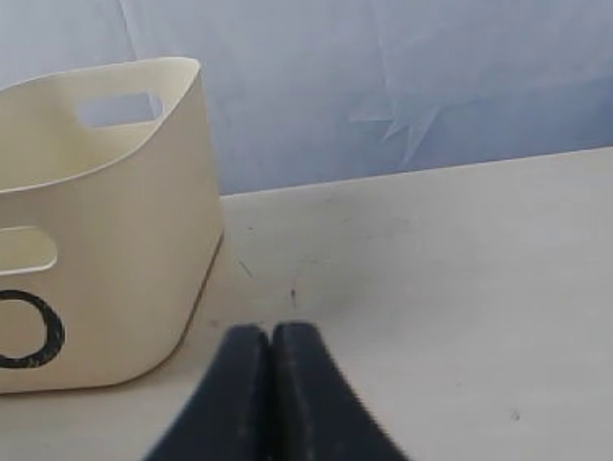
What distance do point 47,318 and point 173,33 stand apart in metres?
0.421

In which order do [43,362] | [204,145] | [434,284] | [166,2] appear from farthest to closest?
[166,2] > [204,145] > [434,284] > [43,362]

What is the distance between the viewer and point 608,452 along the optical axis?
402 millimetres

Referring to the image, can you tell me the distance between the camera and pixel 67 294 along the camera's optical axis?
459 mm

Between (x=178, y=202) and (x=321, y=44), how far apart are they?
0.335m

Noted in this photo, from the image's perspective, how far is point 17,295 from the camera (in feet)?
1.515

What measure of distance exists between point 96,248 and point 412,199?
0.997ft

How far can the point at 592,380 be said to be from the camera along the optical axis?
1.468ft

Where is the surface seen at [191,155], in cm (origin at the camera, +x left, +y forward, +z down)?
(8.0, 55.2, -5.2)

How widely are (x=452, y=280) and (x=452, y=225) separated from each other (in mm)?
76

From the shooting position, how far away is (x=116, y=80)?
0.638 metres

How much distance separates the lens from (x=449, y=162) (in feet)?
2.767

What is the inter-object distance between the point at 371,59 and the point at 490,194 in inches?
8.60

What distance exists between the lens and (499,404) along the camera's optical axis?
0.441 metres

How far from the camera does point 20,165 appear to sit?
0.632m

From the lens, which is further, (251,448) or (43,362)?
(43,362)

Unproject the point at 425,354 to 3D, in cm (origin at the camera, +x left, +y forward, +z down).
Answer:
(-7.0, 48.8, 7.3)

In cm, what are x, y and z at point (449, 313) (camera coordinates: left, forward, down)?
(-9.0, 52.0, 5.2)

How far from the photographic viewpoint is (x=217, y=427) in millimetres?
88

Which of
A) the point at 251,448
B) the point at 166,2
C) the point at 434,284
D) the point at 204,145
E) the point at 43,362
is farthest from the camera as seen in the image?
the point at 166,2

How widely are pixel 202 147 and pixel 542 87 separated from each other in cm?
37.9

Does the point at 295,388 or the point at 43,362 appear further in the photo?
the point at 43,362
